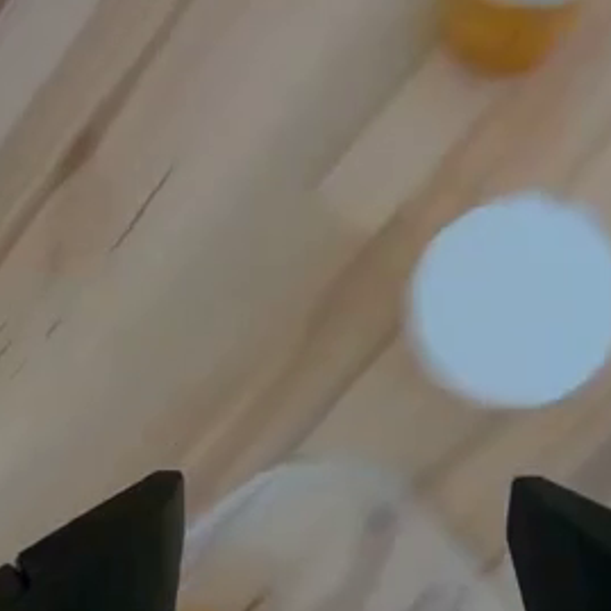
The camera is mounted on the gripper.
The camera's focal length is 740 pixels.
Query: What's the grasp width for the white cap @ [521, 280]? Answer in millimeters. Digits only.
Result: 46
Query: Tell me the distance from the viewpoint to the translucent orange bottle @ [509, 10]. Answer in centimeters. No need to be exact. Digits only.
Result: 16
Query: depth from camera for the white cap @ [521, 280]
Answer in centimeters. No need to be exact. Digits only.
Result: 15
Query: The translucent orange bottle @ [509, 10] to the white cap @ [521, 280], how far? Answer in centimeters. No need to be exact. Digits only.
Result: 6
